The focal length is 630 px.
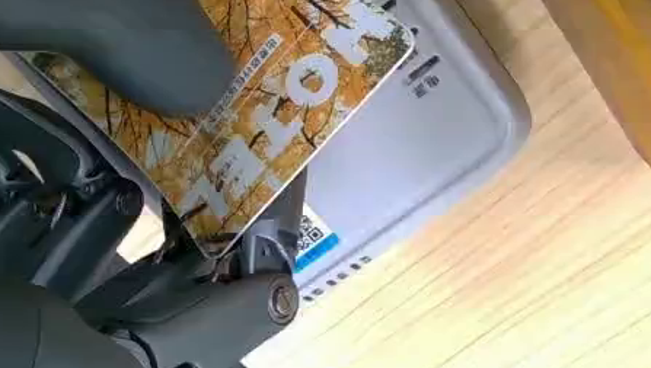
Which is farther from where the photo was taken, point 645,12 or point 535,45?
point 535,45

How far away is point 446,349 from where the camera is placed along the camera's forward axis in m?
0.20

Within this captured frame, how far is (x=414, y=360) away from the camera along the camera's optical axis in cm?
19.7

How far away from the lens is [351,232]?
15.6cm

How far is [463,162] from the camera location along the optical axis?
0.488ft

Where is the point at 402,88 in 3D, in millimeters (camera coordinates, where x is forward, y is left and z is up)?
(142, -16, 21)

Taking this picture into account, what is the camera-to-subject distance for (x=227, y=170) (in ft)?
0.40

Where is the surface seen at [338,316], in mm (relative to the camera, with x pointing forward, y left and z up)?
(188, -3, -39)

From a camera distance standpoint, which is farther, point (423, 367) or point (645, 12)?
point (423, 367)

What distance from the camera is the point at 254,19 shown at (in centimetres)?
11.8

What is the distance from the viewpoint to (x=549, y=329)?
0.20 metres

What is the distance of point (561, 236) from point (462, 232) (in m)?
0.03

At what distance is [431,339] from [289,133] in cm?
10.1

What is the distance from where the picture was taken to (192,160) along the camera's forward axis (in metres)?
0.12

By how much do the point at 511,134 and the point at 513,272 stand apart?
2.23 inches

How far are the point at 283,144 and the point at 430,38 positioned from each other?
4.1 centimetres

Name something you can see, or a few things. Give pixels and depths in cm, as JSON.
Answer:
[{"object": "wood table", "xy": [594, 329], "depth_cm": 19.7}, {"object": "card", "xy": [243, 38], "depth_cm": 11.9}]
